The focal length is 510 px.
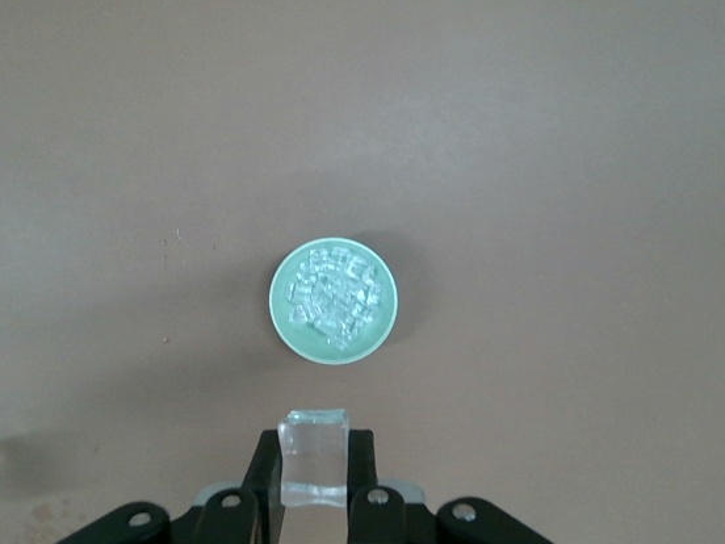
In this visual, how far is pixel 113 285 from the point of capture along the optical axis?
57.9 cm

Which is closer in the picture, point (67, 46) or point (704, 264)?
point (67, 46)

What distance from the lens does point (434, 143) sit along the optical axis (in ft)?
1.845

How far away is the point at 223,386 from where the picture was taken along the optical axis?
59.8cm

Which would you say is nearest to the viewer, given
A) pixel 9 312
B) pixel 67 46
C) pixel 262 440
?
pixel 262 440

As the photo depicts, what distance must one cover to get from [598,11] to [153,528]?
24.65 inches

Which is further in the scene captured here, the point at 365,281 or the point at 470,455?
the point at 470,455

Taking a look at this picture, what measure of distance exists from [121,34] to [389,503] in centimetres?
59.1

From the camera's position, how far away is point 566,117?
560 millimetres

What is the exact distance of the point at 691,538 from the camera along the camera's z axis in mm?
633

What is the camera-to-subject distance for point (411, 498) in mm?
169

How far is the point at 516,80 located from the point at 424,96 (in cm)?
10.1

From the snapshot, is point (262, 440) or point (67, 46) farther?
point (67, 46)

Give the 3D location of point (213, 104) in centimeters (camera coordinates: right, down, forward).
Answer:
(-16.4, -18.4, 55.3)

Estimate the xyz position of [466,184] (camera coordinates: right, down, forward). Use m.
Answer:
(0.116, -0.097, 0.569)

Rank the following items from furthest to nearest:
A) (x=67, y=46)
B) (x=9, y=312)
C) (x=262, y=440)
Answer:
(x=9, y=312) > (x=67, y=46) > (x=262, y=440)

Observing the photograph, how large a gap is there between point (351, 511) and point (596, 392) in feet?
1.875

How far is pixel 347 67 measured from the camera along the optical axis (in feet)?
1.803

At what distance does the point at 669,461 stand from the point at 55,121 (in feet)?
2.684

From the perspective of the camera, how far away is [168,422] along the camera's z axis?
23.75 inches

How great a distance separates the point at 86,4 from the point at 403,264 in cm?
44.7

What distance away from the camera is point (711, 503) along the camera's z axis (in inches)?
24.67

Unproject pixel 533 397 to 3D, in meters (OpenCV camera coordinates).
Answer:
(0.202, 0.149, 0.604)
